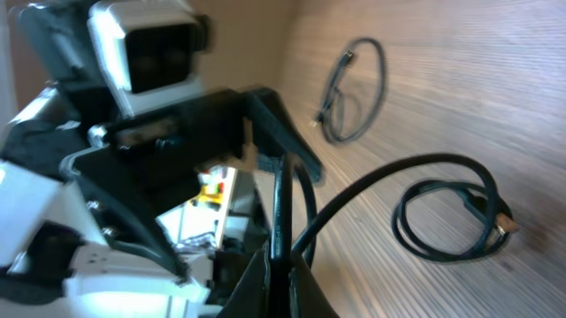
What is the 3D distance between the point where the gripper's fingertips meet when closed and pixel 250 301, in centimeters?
3.5

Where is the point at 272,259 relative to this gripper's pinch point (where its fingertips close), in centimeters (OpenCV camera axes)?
(-0.2, -0.6, -1.3)

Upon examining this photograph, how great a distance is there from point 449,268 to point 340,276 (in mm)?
182

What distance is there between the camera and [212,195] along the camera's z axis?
94.80 inches

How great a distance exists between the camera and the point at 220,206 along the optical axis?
2390 millimetres

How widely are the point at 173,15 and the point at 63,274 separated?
0.389 meters

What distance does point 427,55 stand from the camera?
0.299 meters

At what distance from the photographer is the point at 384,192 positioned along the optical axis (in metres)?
0.336

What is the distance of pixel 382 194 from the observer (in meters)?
0.337

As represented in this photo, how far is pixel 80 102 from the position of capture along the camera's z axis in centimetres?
22.4

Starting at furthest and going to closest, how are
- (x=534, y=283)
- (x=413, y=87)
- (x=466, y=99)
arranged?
(x=413, y=87) → (x=466, y=99) → (x=534, y=283)

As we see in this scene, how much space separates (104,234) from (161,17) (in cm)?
12.3

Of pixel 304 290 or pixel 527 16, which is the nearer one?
pixel 304 290

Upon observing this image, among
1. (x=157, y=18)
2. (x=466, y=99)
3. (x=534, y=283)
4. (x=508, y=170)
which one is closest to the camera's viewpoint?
(x=157, y=18)

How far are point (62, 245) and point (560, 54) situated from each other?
556 mm

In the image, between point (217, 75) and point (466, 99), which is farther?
point (217, 75)

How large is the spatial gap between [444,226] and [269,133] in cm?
17.8

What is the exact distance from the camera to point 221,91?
21.1 cm

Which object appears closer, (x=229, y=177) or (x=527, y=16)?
(x=527, y=16)

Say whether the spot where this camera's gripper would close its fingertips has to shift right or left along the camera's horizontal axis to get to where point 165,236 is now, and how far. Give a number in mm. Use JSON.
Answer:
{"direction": "left", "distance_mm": 51}

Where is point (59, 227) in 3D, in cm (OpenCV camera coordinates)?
(-31.0, 9.7, 39.9)

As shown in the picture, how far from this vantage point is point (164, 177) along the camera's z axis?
189 millimetres

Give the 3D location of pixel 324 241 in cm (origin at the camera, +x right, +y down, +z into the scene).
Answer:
(7.0, 13.3, 45.6)

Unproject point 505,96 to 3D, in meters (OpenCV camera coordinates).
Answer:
(0.172, -0.047, 0.216)

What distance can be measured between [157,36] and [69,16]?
9.4 centimetres

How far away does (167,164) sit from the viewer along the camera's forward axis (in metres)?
0.192

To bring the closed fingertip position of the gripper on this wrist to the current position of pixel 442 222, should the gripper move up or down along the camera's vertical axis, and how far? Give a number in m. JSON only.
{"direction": "down", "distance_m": 0.022}
